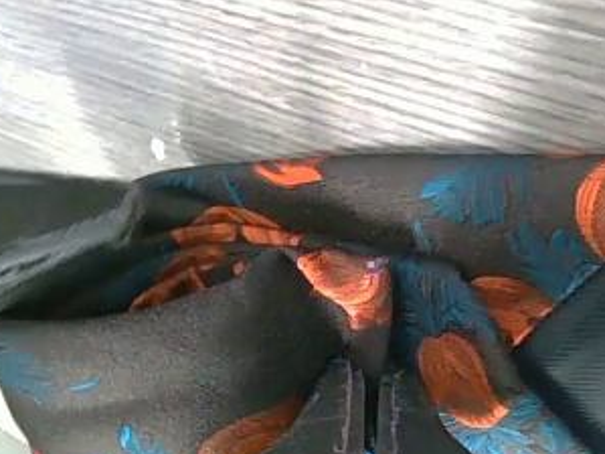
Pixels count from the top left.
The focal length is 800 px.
Seen from the camera, the point at (373,292) lies at a depth of 0.13 metres.
Seen from the camera, the point at (79,234) lies at a depth of 0.13 metres.
Seen from the camera, the point at (112,349) lies at a depth of 0.13 metres.
Seen from the camera, the point at (211,25) lies at a depth of 0.14 metres.
Seen from the camera, the point at (114,189) lies at a depth of 0.14 metres.
Seen from the camera, the point at (387,193) lies at a depth of 0.13 metres.
Measured from the camera, the point at (438,276) is 0.13 metres away.
